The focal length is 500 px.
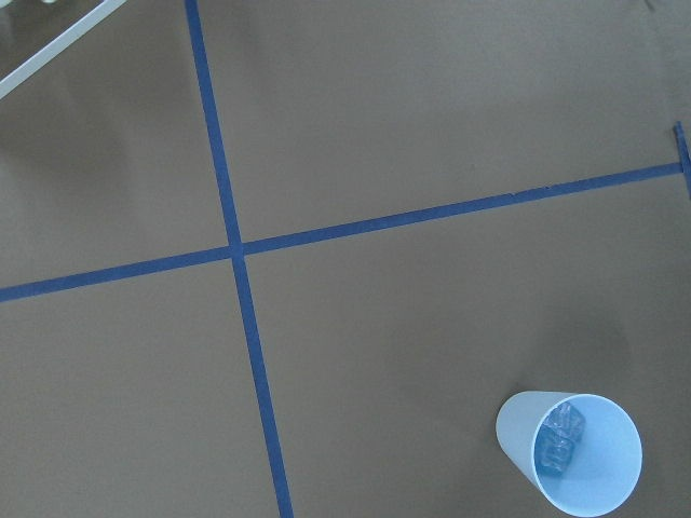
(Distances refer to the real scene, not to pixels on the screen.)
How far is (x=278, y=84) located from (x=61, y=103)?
17.0cm

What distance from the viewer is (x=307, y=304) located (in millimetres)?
399

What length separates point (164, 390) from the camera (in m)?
0.38

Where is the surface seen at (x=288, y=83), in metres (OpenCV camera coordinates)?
(-0.047, -0.147, 0.414)

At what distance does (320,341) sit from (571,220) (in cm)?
23.7

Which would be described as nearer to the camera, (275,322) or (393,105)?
(275,322)

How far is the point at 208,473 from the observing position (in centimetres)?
37.9

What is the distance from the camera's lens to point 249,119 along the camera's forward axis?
408mm

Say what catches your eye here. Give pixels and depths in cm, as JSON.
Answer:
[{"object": "light blue cup", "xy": [571, 449], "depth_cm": 38.2}]

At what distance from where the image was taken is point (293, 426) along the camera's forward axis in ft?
1.28

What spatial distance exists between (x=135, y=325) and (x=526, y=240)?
322 mm

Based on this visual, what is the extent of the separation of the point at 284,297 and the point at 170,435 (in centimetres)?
13.4

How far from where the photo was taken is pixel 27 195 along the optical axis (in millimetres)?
383

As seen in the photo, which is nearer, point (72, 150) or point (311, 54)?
point (72, 150)

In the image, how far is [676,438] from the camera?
0.42 metres

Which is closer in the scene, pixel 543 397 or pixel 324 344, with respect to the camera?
pixel 543 397

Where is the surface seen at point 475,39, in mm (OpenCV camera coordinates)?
(113, -194, 436)

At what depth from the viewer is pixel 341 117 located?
416mm
